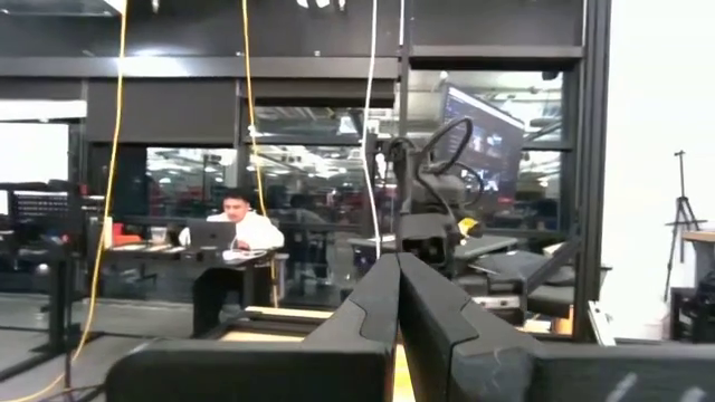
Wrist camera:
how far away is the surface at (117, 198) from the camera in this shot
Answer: 3.46m
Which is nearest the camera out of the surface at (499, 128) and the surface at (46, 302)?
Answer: the surface at (499, 128)
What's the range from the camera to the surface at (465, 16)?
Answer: 3.09m
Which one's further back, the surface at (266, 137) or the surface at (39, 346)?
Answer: the surface at (266, 137)
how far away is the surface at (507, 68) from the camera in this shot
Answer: 3.30m
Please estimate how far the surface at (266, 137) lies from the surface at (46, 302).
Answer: 2.53m
